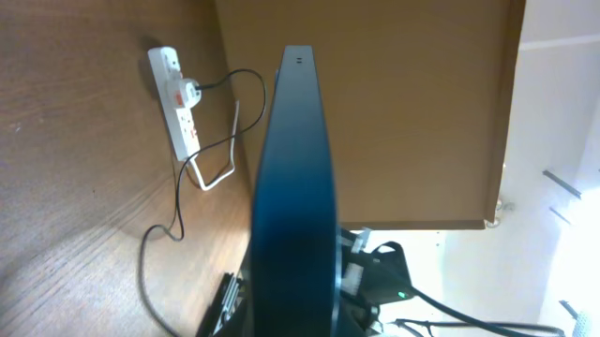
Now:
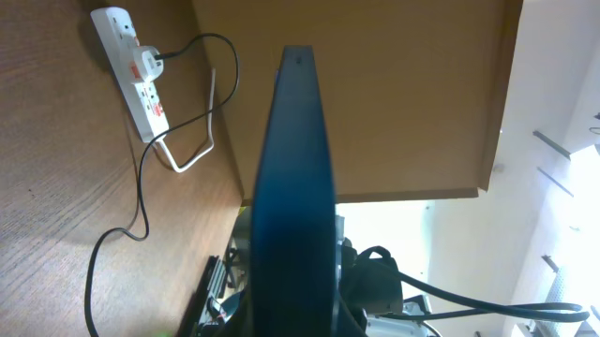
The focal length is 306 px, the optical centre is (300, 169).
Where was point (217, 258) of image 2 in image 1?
[231, 276]
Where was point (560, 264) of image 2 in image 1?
[578, 310]
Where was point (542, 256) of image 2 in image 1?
[559, 301]
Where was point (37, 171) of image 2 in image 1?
[100, 176]
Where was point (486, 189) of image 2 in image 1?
[492, 221]
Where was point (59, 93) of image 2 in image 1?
[120, 114]
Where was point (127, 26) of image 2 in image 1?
[174, 62]
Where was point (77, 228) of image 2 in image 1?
[123, 228]
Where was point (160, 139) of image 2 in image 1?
[192, 159]
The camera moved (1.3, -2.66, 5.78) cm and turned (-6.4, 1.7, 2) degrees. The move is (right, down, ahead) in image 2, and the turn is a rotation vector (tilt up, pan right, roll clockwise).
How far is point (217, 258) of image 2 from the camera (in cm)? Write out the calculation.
Match in image 1: (231, 276)
Lens distortion: small
With the camera's turn undone = (231, 276) rotated by (6.4, -1.7, -2) degrees = (227, 242)
Shift in y = 242 - 258 = -16 px
Pixels from centre = 242 - 169 = 73 px
Depth = (focal length · move down - pixels from centre · move ahead) / shift = (306 · (-2.66) - 73 · 5.78) / (-16) = (-813.96 - 421.94) / (-16) = -1235.9 / (-16) = 77.2 cm
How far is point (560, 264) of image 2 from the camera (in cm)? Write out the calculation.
Match in image 1: (578, 310)
Lens distortion: small
With the camera's turn undone = (578, 310) rotated by (6.4, -1.7, -2) degrees = (555, 259)
Shift in x = 555 - 560 = -5 px, too small to triangulate
Depth by eye ≈ 269.5 cm
